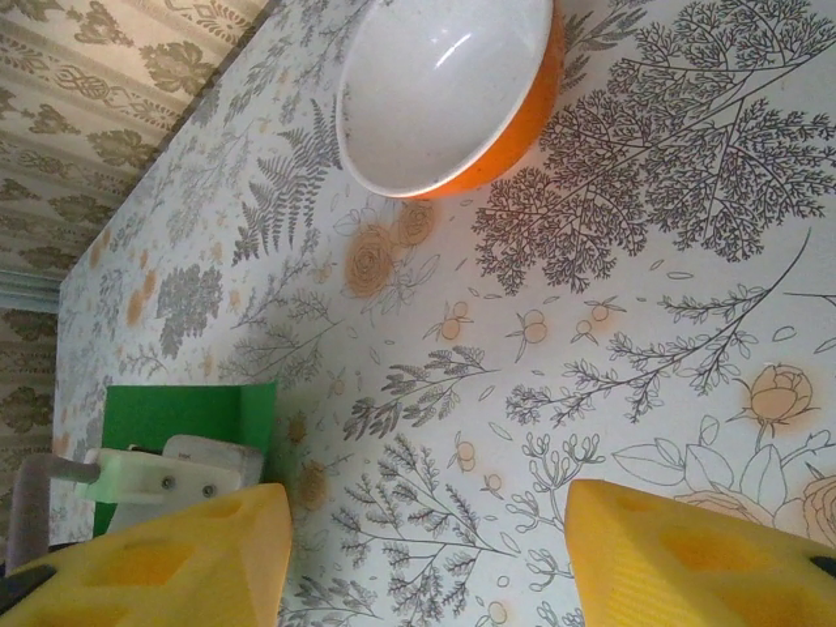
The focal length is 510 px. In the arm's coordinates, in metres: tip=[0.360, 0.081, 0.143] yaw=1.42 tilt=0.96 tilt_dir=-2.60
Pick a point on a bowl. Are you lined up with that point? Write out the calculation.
Bowl: pixel (444, 92)
Spot straight below the gripper: (660, 470)
Gap right in the picture ≈ -0.076 m
Gap up in the picture ≈ 0.187 m
Picture right, in the arm's axes = (cos(yaw), sin(yaw)) = (cos(1.42), sin(1.42)) = (0.150, 0.989)
Picture up, in the arm's axes = (-sin(yaw), cos(yaw)) = (-0.989, 0.150)
Move = gap right × picture right + gap up × picture up = -0.076 × (0.150, 0.989) + 0.187 × (-0.989, 0.150) = (-0.196, -0.047) m
New position = tip + move = (0.360, 0.081) + (-0.196, -0.047) = (0.164, 0.034) m
Length of the move = √((-0.196)² + (-0.047)²) = 0.202 m
Lined up (within 0.02 m)? 0.202 ≥ 0.02, so no
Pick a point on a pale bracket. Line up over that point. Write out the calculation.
Pale bracket: pixel (171, 474)
Spot straight below the gripper: (660, 470)
Gap right in the picture ≈ -0.175 m
Gap up in the picture ≈ -0.001 m
Picture right, in the arm's axes = (cos(yaw), sin(yaw)) = (cos(1.42), sin(1.42)) = (0.150, 0.989)
Picture up, in the arm's axes = (-sin(yaw), cos(yaw)) = (-0.989, 0.150)
Move = gap right × picture right + gap up × picture up = -0.175 × (0.150, 0.989) + (-0.001) × (-0.989, 0.150) = (-0.025, -0.173) m
New position = tip + move = (0.360, 0.081) + (-0.025, -0.173) = (0.335, -0.092) m
Length of the move = √((-0.025)² + (-0.173)²) = 0.175 m
Lined up already (within 0.02 m)? 0.175 ≥ 0.02, so no
